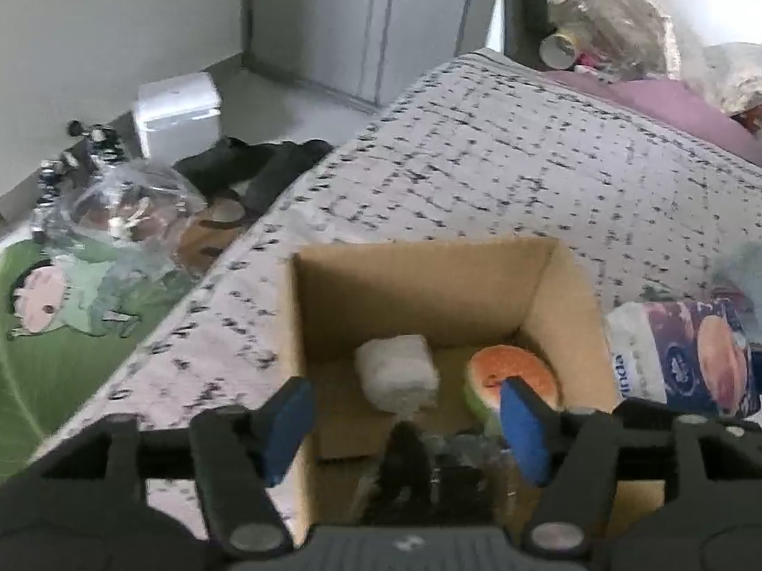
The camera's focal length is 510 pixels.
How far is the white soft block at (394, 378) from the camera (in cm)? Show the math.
Real span ≈ 4.4 cm
Edge pixels: (361, 389), (434, 365)
Span in pixels = √((434 − 361)² + (389 − 365)²) = 77 px
Depth = focal length × real span / span in pixels = 510 × 4.4 / 77 = 29.1 cm
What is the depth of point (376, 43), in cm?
130.5
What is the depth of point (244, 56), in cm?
150.7
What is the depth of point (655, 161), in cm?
53.4
